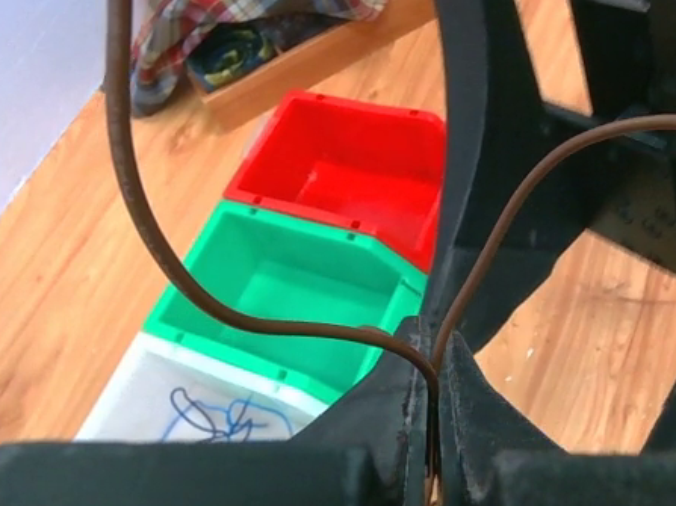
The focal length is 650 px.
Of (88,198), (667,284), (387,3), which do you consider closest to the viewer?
(667,284)

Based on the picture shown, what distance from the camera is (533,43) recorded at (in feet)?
2.076

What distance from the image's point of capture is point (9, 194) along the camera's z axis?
0.739 meters

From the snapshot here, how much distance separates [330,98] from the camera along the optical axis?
0.568 metres

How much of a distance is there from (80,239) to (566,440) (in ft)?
1.628

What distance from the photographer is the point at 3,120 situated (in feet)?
2.342

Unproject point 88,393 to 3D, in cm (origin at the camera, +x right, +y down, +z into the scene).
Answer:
(-20.8, 11.9, 58.8)

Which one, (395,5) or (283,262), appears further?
(395,5)

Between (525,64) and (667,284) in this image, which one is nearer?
(525,64)

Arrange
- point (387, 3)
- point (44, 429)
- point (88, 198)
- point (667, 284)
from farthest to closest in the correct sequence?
point (88, 198)
point (387, 3)
point (44, 429)
point (667, 284)

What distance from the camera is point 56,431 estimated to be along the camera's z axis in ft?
1.900

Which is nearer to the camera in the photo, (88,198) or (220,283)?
(220,283)

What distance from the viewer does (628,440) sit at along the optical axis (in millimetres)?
427

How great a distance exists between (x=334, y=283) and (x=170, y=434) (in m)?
0.175

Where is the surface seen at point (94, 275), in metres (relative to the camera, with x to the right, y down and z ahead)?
(-0.225, 0.021, 0.654)

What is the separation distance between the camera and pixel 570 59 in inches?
23.93

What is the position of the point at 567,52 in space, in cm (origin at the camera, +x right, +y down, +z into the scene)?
(22.5, -19.7, 61.4)

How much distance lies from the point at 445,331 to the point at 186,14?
0.568 meters

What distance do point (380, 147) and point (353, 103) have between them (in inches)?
1.82

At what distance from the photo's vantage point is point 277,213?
0.519 meters

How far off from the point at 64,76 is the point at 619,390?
654 millimetres

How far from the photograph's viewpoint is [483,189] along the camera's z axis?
6.83 inches

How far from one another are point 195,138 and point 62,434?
0.310 meters
